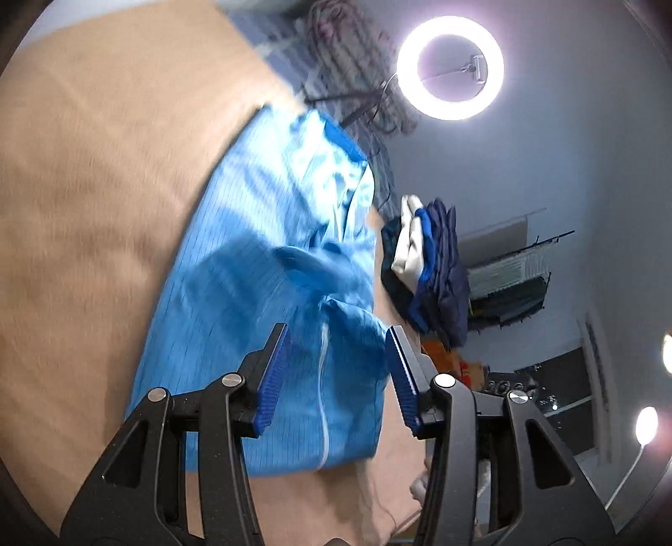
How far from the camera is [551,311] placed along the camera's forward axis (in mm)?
2593

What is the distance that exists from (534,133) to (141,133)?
7.168ft

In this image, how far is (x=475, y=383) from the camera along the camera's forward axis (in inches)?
74.20

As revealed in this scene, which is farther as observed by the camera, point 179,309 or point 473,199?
point 473,199

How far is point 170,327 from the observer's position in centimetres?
13.5

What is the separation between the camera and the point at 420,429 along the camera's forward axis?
0.063 metres

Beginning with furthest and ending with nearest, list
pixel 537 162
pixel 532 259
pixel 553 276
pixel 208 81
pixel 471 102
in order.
pixel 553 276 → pixel 532 259 → pixel 537 162 → pixel 471 102 → pixel 208 81

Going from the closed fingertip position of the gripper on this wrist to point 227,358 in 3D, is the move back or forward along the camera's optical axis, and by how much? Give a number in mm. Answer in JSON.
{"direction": "forward", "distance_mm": 36}

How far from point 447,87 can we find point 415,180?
1.447 metres

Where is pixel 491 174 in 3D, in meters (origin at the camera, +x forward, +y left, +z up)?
(1.679, -1.232, 0.729)

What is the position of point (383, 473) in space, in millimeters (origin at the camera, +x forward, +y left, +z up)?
(318, -78, -340)

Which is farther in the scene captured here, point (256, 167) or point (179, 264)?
point (256, 167)

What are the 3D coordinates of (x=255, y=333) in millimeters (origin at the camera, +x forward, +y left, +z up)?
(193, 64, -53)

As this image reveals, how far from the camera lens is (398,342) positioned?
10.1cm

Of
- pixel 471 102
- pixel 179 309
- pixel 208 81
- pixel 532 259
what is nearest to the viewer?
pixel 179 309

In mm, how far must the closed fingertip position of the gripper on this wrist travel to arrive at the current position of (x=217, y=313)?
94

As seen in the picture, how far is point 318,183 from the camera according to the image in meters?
0.374

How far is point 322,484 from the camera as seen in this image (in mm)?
207

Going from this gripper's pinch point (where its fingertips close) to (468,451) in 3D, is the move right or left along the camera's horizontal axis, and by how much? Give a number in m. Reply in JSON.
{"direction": "right", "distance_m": 0.033}

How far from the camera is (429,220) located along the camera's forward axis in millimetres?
585

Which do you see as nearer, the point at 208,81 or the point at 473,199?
the point at 208,81

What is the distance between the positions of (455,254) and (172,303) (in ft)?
1.946

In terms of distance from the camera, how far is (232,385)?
0.071 metres

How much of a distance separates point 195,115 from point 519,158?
2.162 metres

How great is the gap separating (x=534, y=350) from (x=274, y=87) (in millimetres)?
3939

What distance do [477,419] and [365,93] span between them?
612mm

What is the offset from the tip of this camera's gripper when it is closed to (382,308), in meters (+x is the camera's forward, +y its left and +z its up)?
(0.391, -0.096, -0.050)
